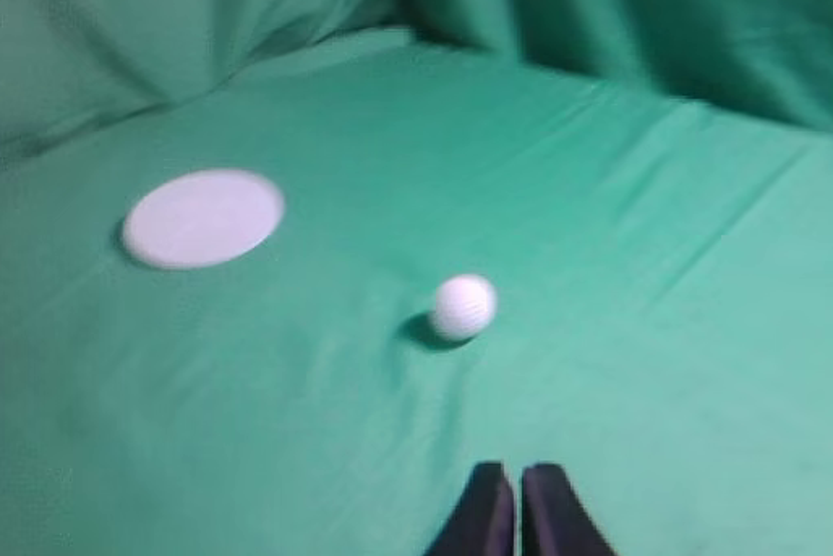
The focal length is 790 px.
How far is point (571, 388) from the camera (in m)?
0.482
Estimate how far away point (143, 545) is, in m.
0.412
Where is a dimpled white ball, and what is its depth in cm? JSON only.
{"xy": [465, 300], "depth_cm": 50.0}
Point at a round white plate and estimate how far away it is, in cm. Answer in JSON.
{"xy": [201, 219], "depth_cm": 66.0}
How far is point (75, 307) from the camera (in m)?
0.588
